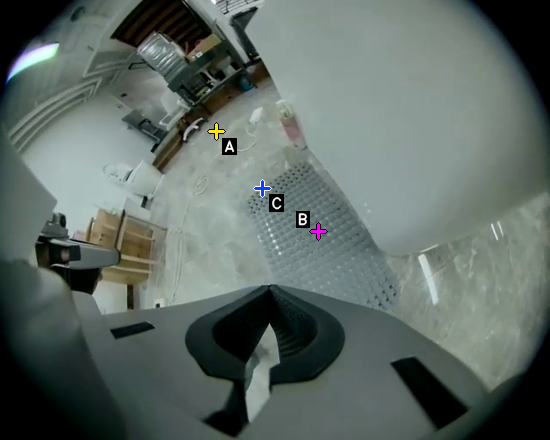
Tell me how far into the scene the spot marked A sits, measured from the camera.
It's 131.2 cm away.
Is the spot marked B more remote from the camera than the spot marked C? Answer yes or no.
No
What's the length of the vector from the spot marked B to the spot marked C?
Approximately 35.3 cm.
